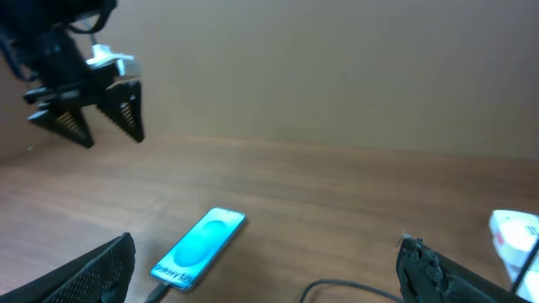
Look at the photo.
offset from gripper axis to the phone - Left by 4.3 inches and down by 8.4 inches.
depth to the phone - 14.0 inches.
